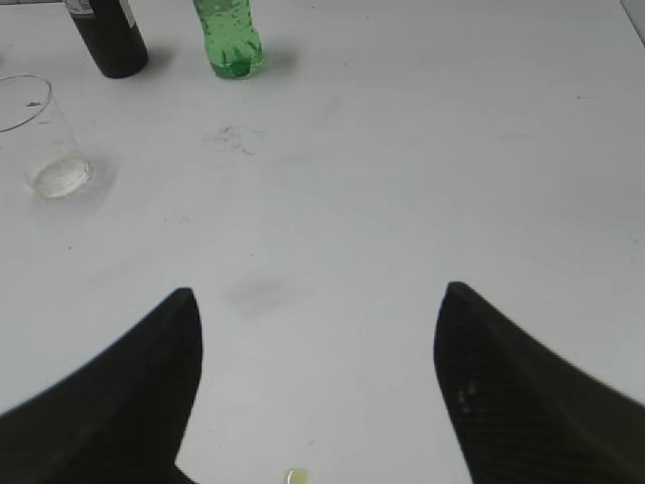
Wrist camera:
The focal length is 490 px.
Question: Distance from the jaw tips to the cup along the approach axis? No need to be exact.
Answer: 32 cm.

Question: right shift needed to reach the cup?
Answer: No.

